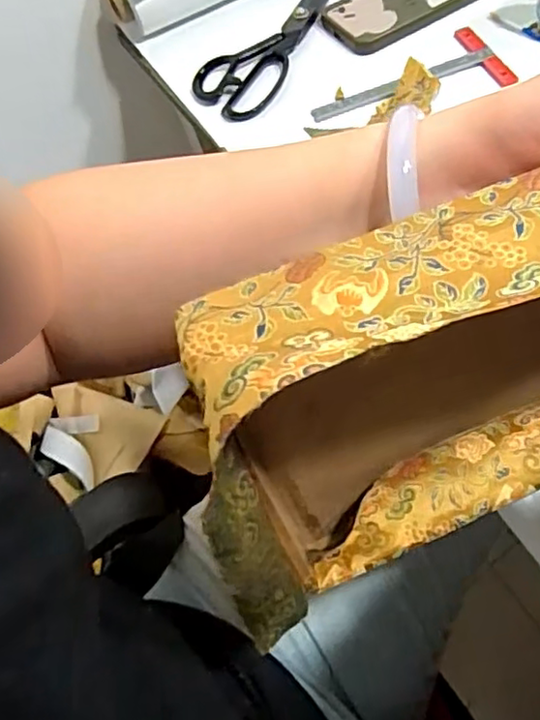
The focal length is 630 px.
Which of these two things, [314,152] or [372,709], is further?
[372,709]

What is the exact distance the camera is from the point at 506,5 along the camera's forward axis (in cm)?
52.5

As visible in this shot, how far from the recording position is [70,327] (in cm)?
33.0

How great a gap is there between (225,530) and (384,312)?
0.10m

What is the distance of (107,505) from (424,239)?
1.425 feet

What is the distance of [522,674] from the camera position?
2.820 feet

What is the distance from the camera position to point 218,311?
22.4cm

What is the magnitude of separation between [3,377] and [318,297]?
193 millimetres

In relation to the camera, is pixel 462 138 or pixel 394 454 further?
pixel 394 454

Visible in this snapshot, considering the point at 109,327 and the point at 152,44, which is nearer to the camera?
the point at 109,327

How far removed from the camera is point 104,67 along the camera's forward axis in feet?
2.42

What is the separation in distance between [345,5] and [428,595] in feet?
1.73

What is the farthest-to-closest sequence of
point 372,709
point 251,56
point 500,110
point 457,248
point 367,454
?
point 251,56, point 372,709, point 367,454, point 500,110, point 457,248

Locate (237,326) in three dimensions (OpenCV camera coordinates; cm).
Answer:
(-1.0, -1.3, 21.6)

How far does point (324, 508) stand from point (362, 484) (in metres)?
0.02

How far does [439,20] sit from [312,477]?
0.45m

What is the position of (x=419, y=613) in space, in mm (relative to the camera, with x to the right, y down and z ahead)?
(115, 186, 491)

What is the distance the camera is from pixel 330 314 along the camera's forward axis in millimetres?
207

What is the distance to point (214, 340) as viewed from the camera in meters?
0.21

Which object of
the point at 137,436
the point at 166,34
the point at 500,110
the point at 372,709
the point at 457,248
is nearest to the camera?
the point at 457,248

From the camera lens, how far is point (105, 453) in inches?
31.19

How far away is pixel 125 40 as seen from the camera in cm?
63.5

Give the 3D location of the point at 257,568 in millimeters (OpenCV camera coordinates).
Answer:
(-2, 80, 267)
